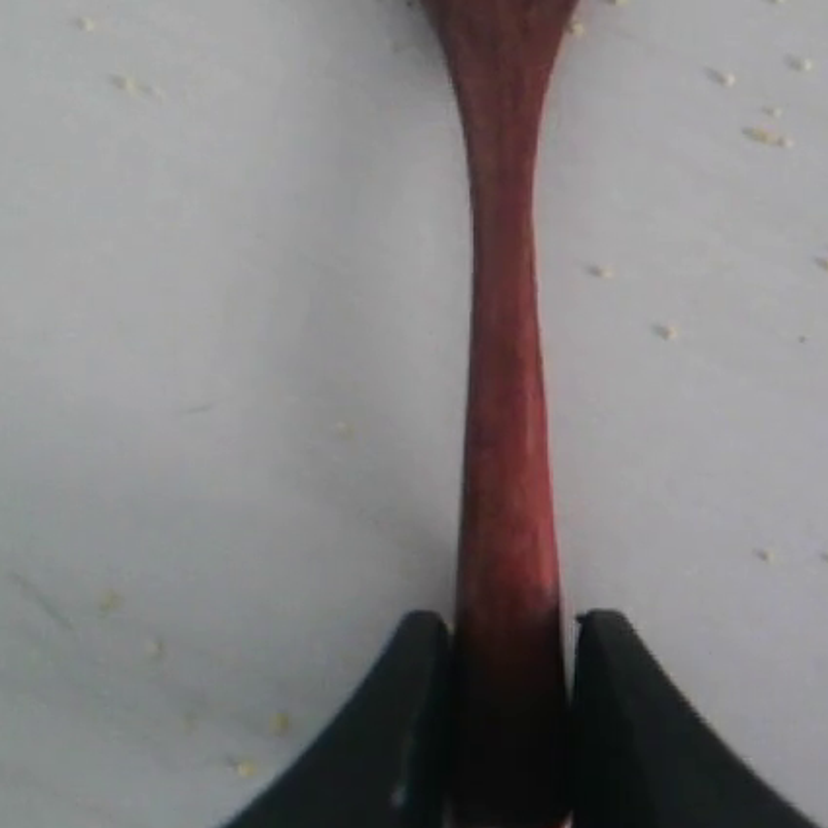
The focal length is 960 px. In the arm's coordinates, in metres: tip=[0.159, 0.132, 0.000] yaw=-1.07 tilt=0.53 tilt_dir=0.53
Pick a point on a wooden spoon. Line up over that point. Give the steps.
Wooden spoon: pixel (511, 749)
Where the gripper would land: (513, 681)
Gap right in the picture ~ 0.000 m
Gap up in the picture ~ -0.006 m
Picture right, in the arm's axes = (cos(yaw), sin(yaw)) = (cos(-1.07), sin(-1.07)) = (0.480, -0.877)
Picture up, in the arm's axes = (-sin(yaw), cos(yaw)) = (0.877, 0.480)
Move = gap right * picture right + gap up * picture up = 0.000 * (0.480, -0.877) + (-0.006) * (0.877, 0.480) = (-0.005, -0.003) m
Goal = tip + move = (0.159, 0.132) + (-0.005, -0.003) = (0.154, 0.129) m
Distance to move = sqrt((-0.005)**2 + (-0.003)**2) = 0.006 m
Already lined up (within 0.02 m)? 0.006 < 0.02, so yes
